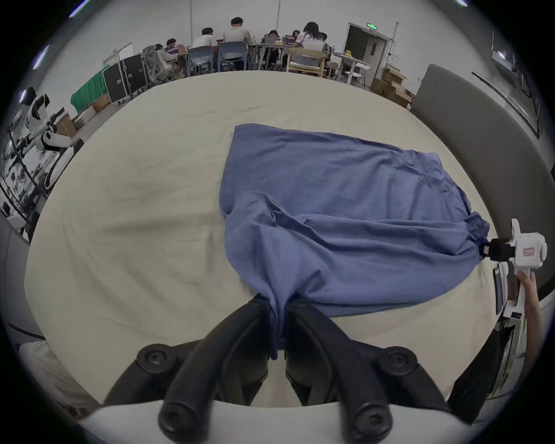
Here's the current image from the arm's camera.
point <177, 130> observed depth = 310 mm
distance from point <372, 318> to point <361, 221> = 126 mm
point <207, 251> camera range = 179 mm
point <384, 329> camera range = 156 mm
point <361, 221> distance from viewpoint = 195 mm
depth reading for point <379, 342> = 147 mm
